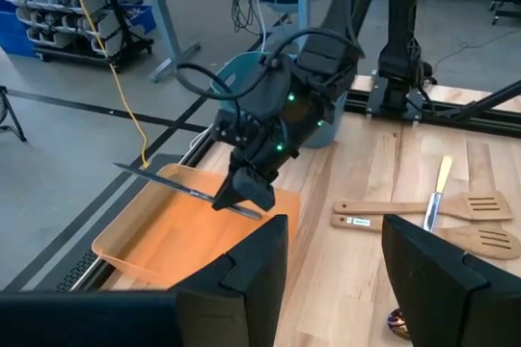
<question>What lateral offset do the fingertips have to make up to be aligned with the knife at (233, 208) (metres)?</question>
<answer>Best guess: 0.124 m left.</answer>
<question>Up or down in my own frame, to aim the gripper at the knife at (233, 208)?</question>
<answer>Go down.</answer>
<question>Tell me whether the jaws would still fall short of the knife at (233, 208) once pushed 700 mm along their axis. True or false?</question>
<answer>False.</answer>
